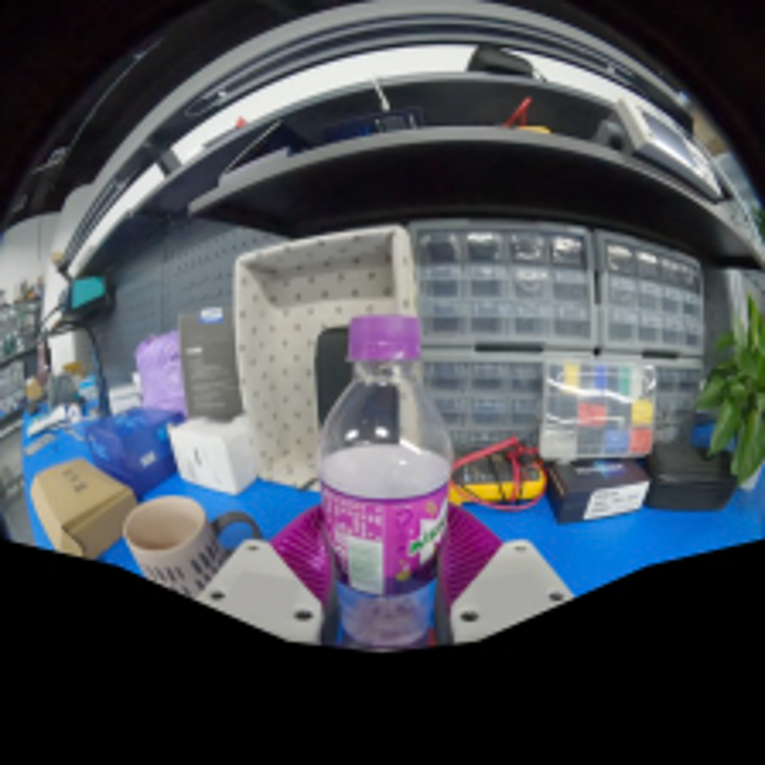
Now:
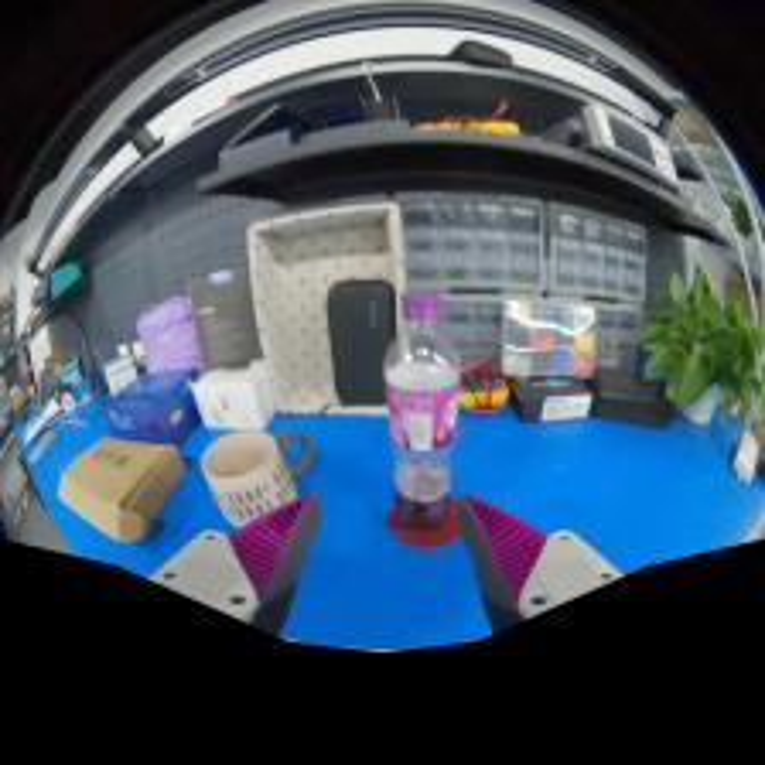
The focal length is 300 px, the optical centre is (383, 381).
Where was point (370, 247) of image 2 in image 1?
[377, 288]
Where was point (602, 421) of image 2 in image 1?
[658, 512]
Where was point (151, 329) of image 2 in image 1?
[146, 361]
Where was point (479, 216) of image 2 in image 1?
[514, 250]
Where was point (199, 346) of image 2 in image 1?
[184, 389]
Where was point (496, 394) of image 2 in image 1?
[529, 484]
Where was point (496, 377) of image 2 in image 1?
[531, 461]
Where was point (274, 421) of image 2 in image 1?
[251, 488]
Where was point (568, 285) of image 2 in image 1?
[623, 338]
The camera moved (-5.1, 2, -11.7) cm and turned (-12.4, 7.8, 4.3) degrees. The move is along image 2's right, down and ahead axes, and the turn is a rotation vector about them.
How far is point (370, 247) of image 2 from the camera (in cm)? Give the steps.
In image 1: (377, 288)
Lens distortion: too large to triangulate
Depth by eye ≈ 47.6 cm
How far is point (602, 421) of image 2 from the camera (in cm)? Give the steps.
In image 1: (658, 512)
Lens distortion: too large to triangulate
Depth by eye ≈ 42.8 cm
